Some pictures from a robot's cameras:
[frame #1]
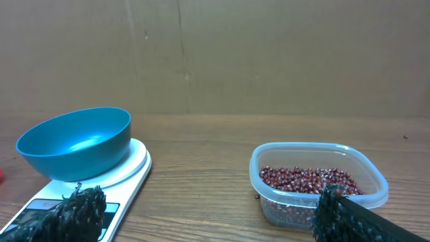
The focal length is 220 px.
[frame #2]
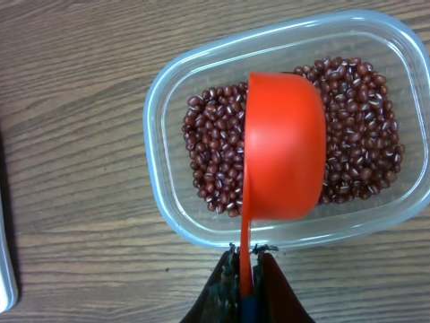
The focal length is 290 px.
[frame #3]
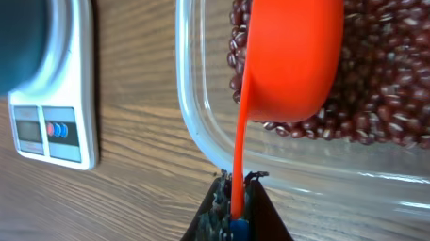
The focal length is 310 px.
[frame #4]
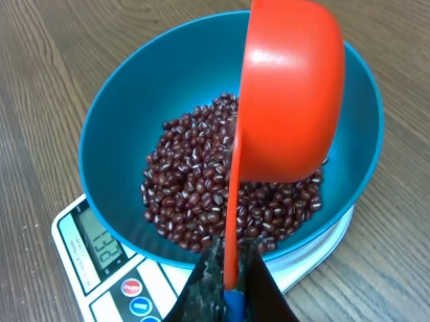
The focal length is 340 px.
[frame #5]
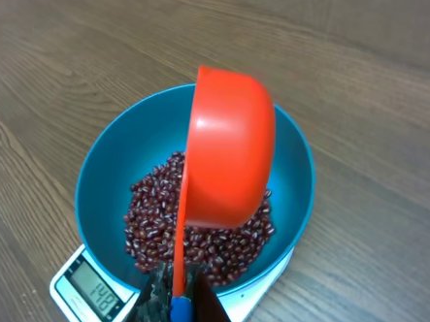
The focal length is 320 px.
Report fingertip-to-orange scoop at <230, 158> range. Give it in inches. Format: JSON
{"answer_in": 1.6}

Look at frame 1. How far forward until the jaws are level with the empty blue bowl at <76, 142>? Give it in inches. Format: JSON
{"answer_in": 11.5}

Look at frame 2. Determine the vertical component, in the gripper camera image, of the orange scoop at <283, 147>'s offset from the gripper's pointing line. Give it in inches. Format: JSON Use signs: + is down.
{"down_in": -1.4}

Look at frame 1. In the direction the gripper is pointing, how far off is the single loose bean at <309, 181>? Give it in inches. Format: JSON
{"answer_in": 6.7}

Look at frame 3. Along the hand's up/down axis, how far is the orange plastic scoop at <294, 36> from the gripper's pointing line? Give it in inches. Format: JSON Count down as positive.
{"down_in": -1.8}

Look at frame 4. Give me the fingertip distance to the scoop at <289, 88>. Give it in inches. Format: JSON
{"answer_in": 2.0}

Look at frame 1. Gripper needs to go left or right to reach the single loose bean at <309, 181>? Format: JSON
{"answer": "right"}

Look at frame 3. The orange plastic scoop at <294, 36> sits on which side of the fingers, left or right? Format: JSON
{"answer": "right"}

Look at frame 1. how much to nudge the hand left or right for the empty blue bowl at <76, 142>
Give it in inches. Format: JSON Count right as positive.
{"right_in": -10.6}

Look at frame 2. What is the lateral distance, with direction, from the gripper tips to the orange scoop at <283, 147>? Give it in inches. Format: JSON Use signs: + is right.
{"right_in": 0.4}

